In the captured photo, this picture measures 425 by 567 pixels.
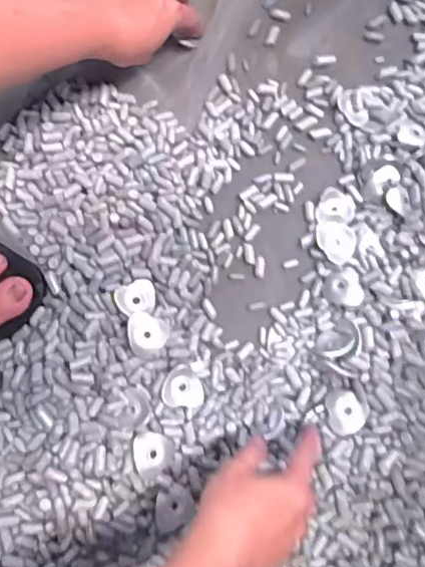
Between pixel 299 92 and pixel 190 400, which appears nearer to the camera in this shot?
pixel 190 400

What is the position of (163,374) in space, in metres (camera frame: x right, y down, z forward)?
(-0.042, 0.076, 0.496)

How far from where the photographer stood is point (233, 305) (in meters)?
0.539

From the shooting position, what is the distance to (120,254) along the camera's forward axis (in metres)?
0.505

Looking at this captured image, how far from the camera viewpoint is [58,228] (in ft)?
1.631

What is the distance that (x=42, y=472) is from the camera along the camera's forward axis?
0.481m

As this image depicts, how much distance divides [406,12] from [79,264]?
1.354 feet

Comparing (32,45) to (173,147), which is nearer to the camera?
(32,45)

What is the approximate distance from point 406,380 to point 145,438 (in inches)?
8.90

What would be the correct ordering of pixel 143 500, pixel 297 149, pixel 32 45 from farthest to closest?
pixel 297 149
pixel 143 500
pixel 32 45

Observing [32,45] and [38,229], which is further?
[38,229]

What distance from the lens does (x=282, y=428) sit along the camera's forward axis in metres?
0.518

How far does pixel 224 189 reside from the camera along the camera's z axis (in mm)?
544

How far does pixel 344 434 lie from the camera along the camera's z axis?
1.632 ft

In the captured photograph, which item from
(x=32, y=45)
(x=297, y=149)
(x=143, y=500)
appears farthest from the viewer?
(x=297, y=149)

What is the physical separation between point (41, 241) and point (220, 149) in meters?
0.188

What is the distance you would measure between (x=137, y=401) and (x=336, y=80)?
1.180 feet

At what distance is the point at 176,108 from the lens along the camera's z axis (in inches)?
20.80

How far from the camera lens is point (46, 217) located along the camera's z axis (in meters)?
0.499

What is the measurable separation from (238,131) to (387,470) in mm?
319

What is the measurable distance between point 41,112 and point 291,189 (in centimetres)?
24.7

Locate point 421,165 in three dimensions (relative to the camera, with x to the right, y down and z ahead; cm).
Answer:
(19.2, -11.0, 53.3)

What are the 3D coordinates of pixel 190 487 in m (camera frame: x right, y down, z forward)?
(-0.020, 0.172, 0.511)
